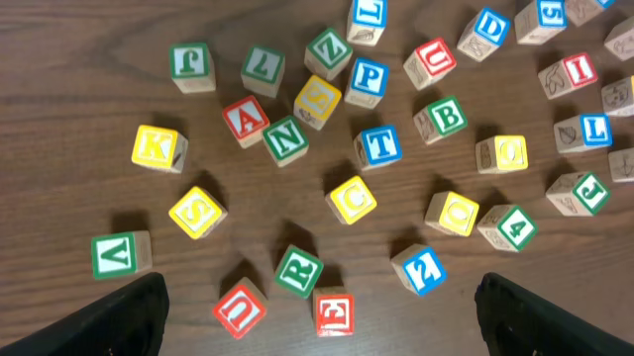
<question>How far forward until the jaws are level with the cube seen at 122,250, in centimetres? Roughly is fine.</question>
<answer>The forward offset of the cube seen at 122,250 from the gripper's fingertips along the gripper's axis is 12 cm.</answer>
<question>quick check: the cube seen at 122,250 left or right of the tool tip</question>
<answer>From the hand's current position, the cube seen at 122,250 is to the left.</answer>
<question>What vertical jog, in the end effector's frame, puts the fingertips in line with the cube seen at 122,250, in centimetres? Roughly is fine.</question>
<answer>The TCP, moving up or down in the gripper frame to center on the cube seen at 122,250, needs to go 8 cm down.</answer>
